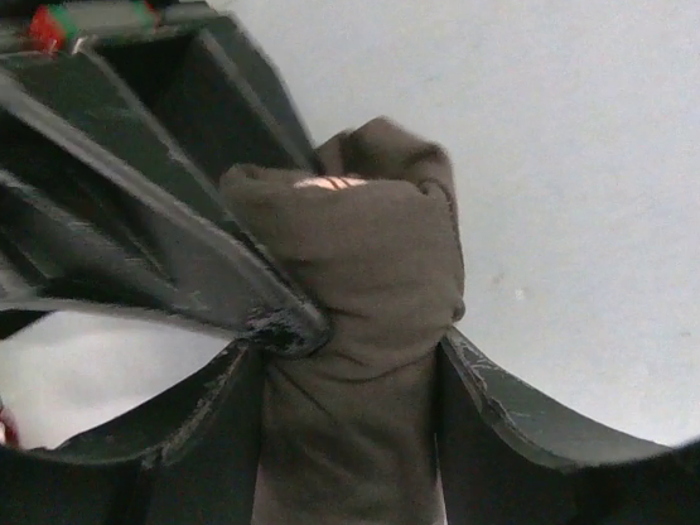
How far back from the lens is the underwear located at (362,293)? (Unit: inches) ~4.6in
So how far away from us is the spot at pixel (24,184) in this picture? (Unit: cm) ~11.1cm
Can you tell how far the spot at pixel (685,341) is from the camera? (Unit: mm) ~119mm
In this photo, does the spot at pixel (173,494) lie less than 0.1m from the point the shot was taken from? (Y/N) Y
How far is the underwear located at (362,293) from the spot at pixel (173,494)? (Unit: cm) ~6.1cm
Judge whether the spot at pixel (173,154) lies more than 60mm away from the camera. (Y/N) Y
